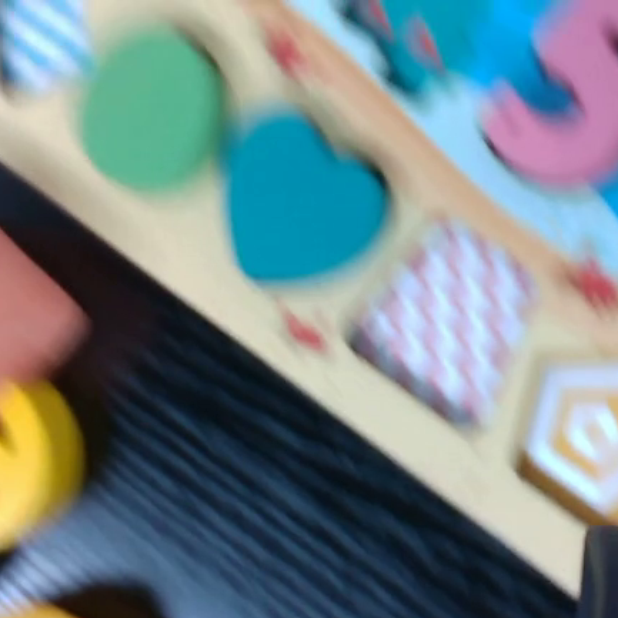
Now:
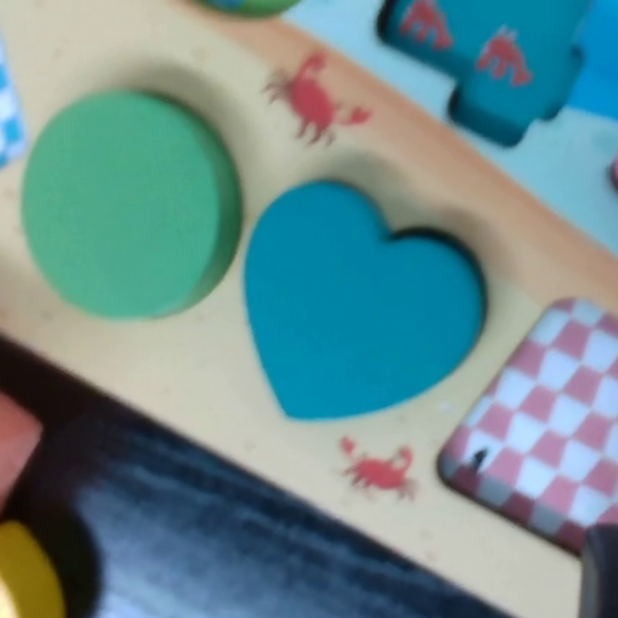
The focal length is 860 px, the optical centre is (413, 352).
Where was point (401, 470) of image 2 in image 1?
[317, 329]
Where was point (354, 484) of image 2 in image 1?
[283, 334]
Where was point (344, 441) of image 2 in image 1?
[279, 301]
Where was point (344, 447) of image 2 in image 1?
[279, 305]
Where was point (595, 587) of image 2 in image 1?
on the gripper
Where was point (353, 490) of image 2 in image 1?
[281, 342]
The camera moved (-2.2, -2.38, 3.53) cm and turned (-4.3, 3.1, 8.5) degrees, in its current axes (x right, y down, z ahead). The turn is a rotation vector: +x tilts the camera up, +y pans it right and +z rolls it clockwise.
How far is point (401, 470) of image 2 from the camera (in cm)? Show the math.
Same point in image 1: (317, 329)
Lens distortion: small
Without the rotation = (317, 329) rotated by (4.3, -3.1, -8.5) degrees = (262, 282)
Disparity in y = 282 - 470 = -188 px
Pixels from centre = 282 - 352 = -70 px
Depth = (focal length · move down - pixels from centre · move ahead) / disparity = (860 · (-2.38) - (-70) · 3.53) / (-188) = (-2046.8 - (-247.1)) / (-188) = -1799.7 / (-188) = 9.6 cm
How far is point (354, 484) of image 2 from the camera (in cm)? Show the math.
Same point in image 1: (283, 334)
Lens distortion: small
Without the rotation = (283, 334) rotated by (4.3, -3.1, -8.5) degrees = (228, 292)
Disparity in y = 292 - 484 = -192 px
Pixels from centre = 292 - 352 = -60 px
Depth = (focal length · move down - pixels from centre · move ahead) / disparity = (860 · (-2.38) - (-60) · 3.53) / (-192) = (-2046.8 - (-211.8)) / (-192) = -1835 / (-192) = 9.6 cm
